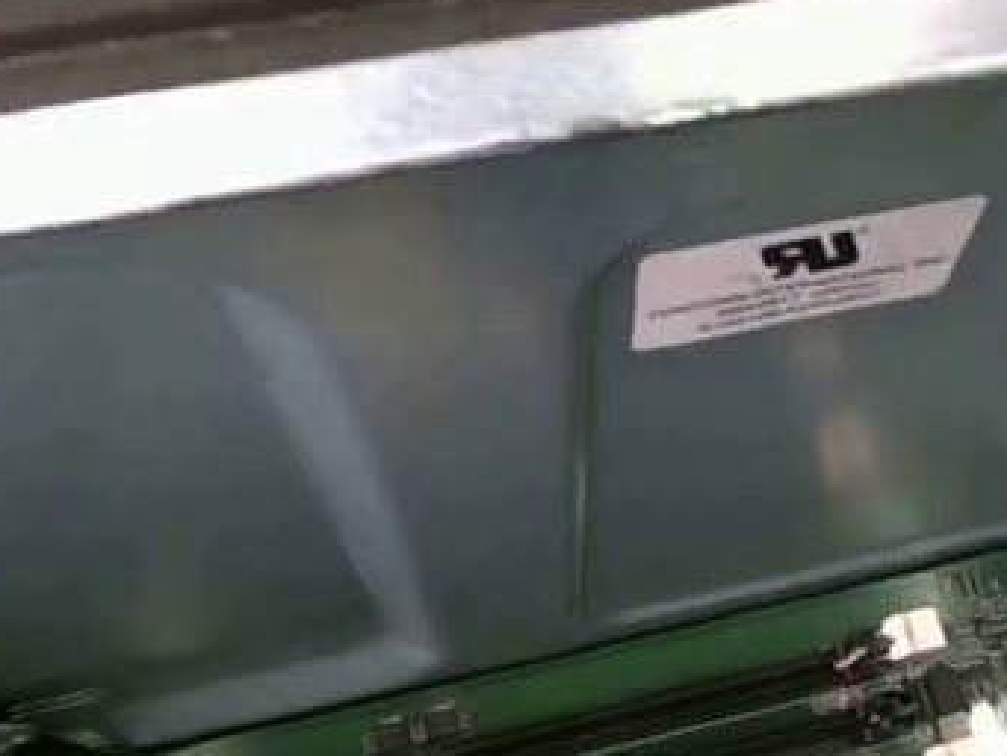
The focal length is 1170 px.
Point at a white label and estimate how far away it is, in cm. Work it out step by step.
Position in the image: (816, 270)
Endpoints: (637, 306), (967, 240)
Span in pixels = √((967 − 637)² + (306 − 240)²) = 337 px
Real span ≈ 3.0 cm
Distance = focal length × real span / span in pixels = 1170 × 3.0 / 337 = 10.4 cm
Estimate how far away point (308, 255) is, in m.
0.081
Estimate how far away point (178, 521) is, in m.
0.123
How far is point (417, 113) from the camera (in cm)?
5.7
